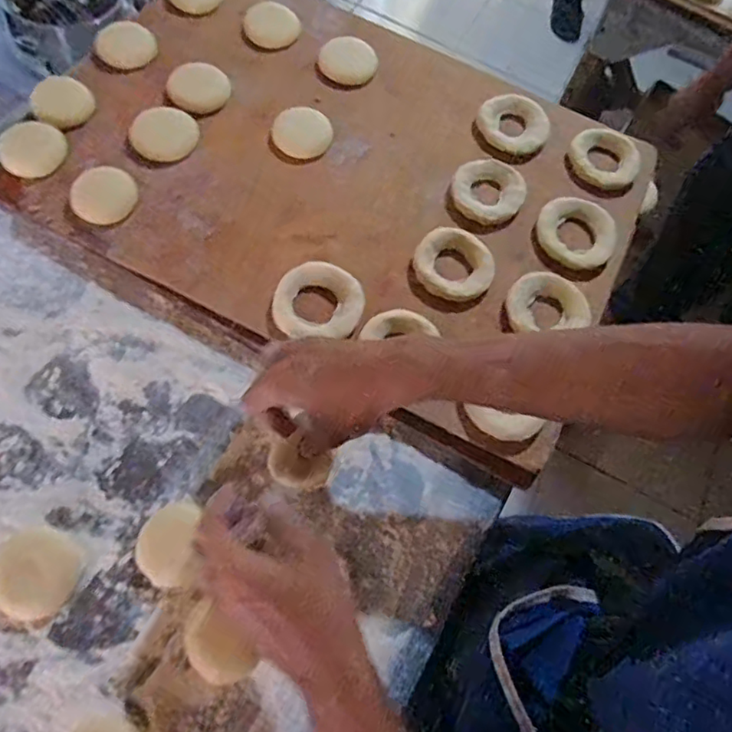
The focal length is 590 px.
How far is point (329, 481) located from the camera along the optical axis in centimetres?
50.7

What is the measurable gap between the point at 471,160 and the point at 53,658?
22.89 inches

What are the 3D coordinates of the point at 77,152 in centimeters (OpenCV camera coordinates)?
(-28.9, -21.4, 58.2)

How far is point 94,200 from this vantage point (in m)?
0.554

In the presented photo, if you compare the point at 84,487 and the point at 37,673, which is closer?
the point at 37,673

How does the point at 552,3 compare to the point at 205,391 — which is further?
the point at 552,3

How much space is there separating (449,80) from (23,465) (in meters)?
0.585

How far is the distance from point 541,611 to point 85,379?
0.406 metres

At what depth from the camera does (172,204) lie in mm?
575

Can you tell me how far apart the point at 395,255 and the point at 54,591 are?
39.9cm

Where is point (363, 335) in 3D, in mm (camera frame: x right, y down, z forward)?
(-2, -28, 530)

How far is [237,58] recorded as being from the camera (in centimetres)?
66.9

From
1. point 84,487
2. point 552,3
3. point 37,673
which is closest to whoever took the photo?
point 37,673

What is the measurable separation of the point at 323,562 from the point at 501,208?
0.378 metres

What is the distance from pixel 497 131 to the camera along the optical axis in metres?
0.635

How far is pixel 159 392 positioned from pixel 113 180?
22.0 cm

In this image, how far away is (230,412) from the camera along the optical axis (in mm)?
519

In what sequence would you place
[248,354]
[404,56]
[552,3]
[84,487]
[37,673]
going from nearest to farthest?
1. [37,673]
2. [84,487]
3. [248,354]
4. [404,56]
5. [552,3]

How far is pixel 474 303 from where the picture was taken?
554 mm

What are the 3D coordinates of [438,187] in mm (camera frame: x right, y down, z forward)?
(76, -188, 616)

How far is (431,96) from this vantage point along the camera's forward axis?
65.9 centimetres

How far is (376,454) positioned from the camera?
519mm
